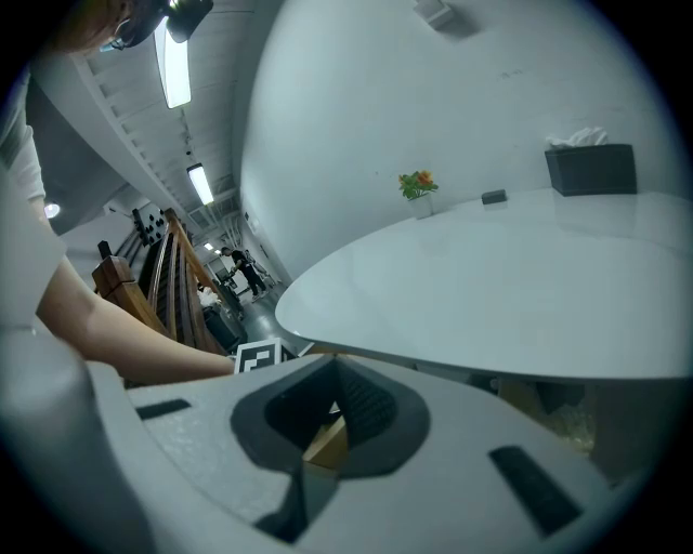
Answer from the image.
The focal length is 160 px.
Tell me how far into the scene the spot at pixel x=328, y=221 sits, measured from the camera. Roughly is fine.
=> 1.0 m
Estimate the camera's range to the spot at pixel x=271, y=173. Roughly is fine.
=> 1.3 m
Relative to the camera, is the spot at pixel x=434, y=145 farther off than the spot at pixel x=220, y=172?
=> No
